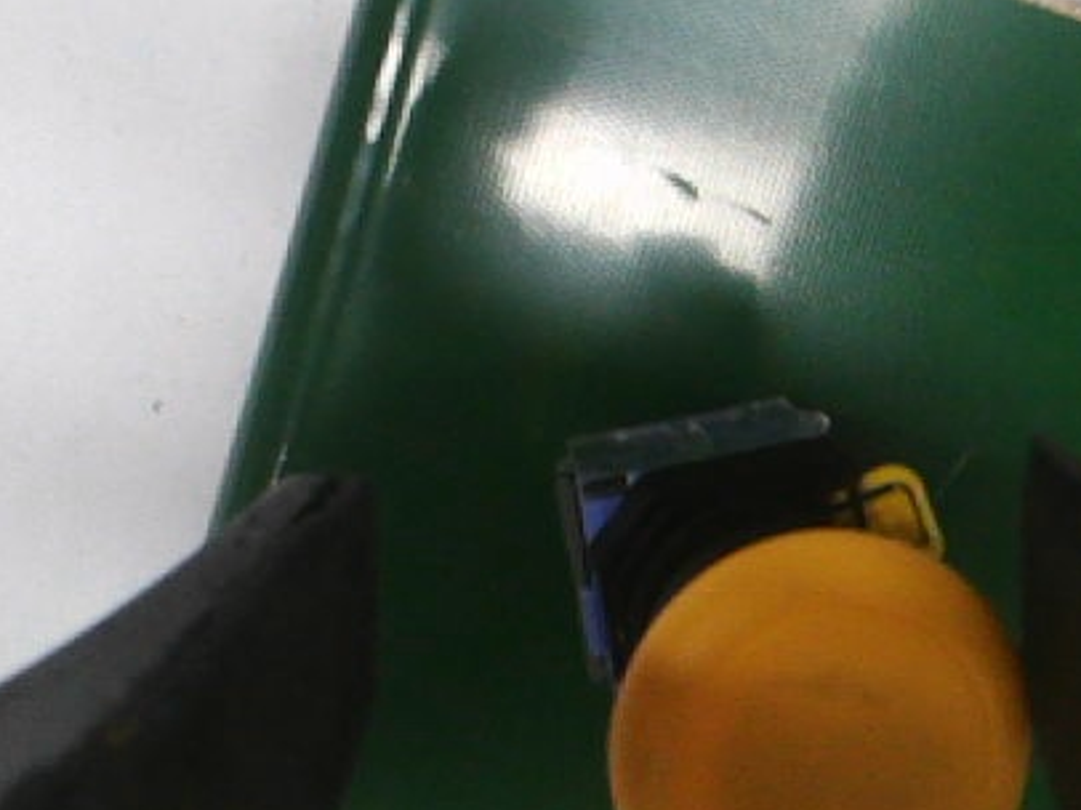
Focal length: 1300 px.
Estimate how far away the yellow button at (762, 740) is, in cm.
12.1
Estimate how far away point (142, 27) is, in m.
0.23
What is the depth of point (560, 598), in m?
0.19
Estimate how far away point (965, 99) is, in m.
0.19
